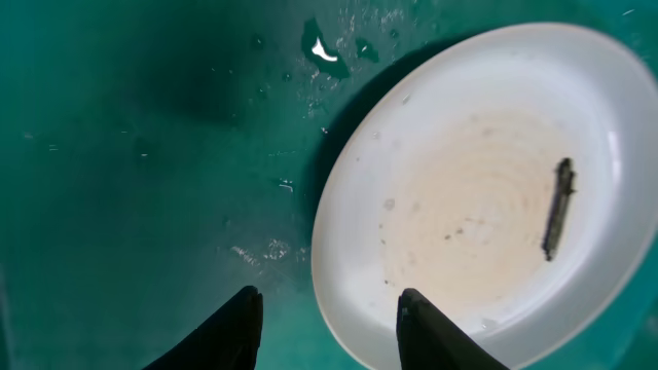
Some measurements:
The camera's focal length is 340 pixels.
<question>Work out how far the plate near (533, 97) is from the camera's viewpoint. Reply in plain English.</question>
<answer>I'd estimate 161mm.</answer>
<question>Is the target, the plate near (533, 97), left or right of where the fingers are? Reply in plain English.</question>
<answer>I'd say right.</answer>
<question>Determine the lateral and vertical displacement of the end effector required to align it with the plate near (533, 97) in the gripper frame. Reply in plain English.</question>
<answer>Shift 99mm to the right and 40mm up.</answer>
